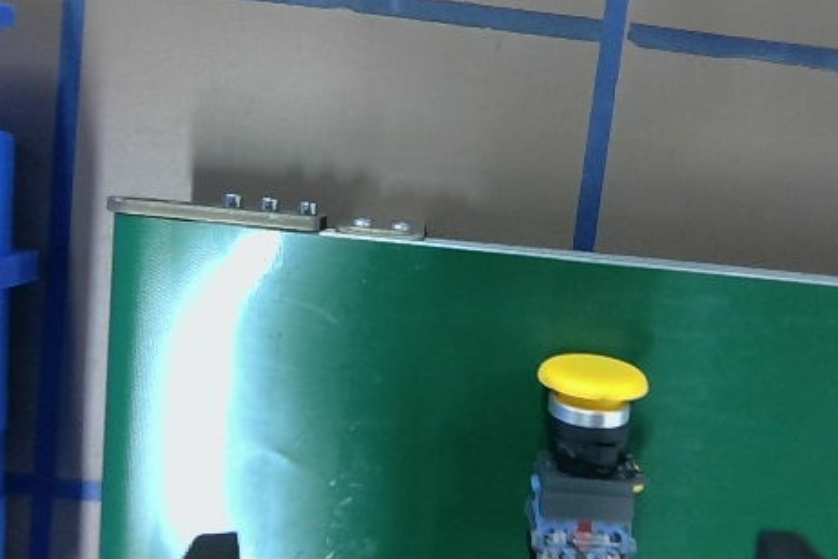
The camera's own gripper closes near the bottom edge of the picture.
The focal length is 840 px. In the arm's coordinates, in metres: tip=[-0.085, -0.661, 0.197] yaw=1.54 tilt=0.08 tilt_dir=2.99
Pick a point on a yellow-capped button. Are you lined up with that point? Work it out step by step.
Yellow-capped button: pixel (590, 380)
Where the gripper would land: (472, 381)
Gap right in the image: about 0.043 m
Gap up in the image: about 0.002 m
Image right, in the arm's axes = (cos(yaw), sin(yaw)) = (cos(1.54), sin(1.54)) = (0.031, 1.000)
Image up, in the arm's axes = (-sin(yaw), cos(yaw)) = (-1.000, 0.031)
Move = gap right * image right + gap up * image up = 0.043 * (0.031, 1.000) + 0.002 * (-1.000, 0.031) = (-0.001, 0.043) m
Goal = tip + move = (-0.085, -0.661) + (-0.001, 0.043) = (-0.086, -0.618) m
Distance to move = sqrt((-0.001)^2 + 0.043^2) = 0.043 m
Lined up (within 0.02 m)? 0.043 >= 0.02, so no
